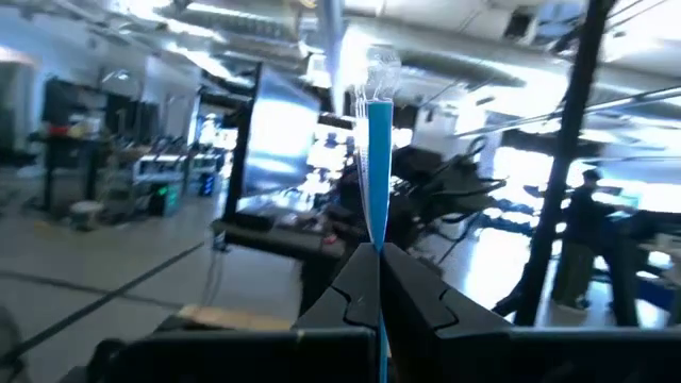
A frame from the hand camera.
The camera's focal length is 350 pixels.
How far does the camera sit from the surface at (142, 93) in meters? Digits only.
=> 4.80
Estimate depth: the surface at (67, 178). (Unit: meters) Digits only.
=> 3.88
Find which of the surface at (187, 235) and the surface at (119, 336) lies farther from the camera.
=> surface at (187, 235)
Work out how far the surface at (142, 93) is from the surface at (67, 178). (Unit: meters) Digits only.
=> 1.58
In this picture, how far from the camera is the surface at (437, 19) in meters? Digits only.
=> 3.77
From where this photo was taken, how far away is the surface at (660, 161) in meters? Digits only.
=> 4.26
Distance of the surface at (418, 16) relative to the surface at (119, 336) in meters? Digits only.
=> 3.96
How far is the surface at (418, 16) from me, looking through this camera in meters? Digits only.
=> 3.79
